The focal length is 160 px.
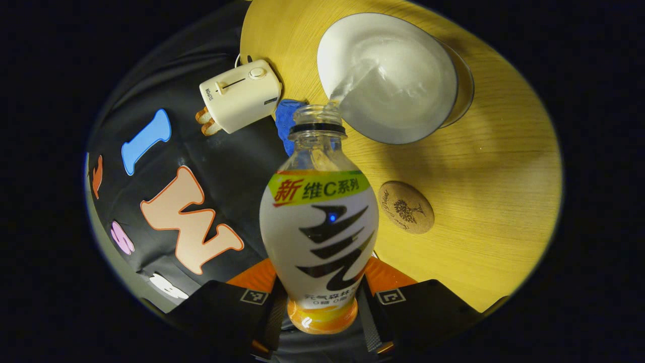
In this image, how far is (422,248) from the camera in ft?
0.86

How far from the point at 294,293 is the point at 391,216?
10.54 inches

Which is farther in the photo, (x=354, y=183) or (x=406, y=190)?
(x=406, y=190)

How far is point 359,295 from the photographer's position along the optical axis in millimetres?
84

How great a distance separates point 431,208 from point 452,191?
0.177 feet

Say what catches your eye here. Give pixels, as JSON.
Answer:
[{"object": "teacup", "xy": [390, 75]}, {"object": "tilted water bottle", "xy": [318, 227]}, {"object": "tabletop", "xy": [494, 166]}]

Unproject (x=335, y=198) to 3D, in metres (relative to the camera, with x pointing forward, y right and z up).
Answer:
(0.071, 0.004, -0.007)

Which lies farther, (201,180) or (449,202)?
(201,180)

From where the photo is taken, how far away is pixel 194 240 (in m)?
0.43

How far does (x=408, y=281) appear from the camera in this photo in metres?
0.08

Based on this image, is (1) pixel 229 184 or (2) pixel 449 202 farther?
(1) pixel 229 184

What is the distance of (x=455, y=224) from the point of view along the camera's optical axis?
0.16 m

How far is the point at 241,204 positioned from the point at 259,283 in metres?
0.53

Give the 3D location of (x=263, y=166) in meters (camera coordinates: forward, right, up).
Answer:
(0.584, -0.238, 0.080)

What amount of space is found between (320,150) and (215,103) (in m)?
0.35

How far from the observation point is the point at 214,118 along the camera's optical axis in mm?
291

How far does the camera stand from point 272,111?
0.44 metres

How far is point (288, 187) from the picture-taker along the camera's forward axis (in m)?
0.07
